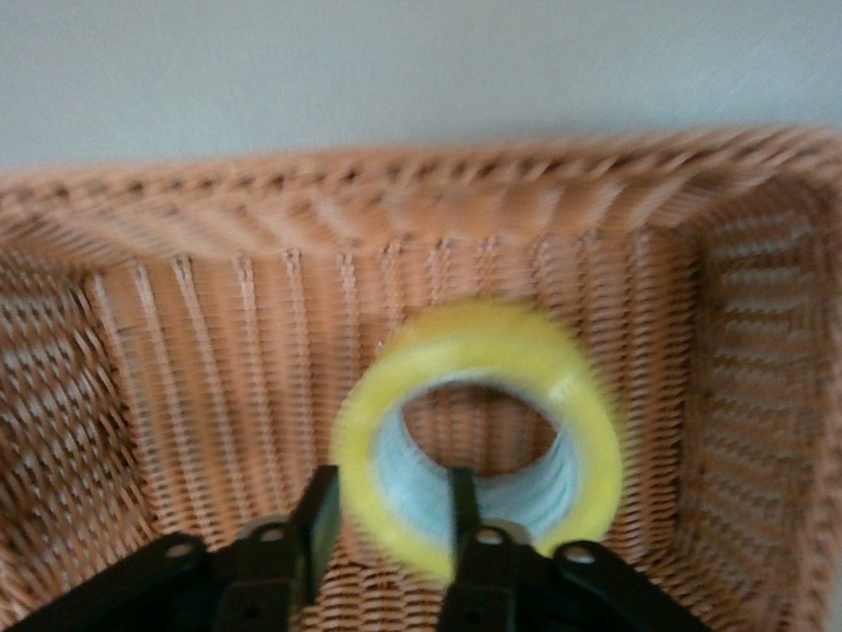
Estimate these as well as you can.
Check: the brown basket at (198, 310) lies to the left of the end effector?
Yes
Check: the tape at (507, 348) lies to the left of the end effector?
No
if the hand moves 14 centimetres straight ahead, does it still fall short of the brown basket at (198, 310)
No
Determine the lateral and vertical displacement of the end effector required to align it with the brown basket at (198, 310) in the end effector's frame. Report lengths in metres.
0.095 metres to the left; 0.061 metres up
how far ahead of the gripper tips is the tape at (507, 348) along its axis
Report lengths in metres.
0.027 metres
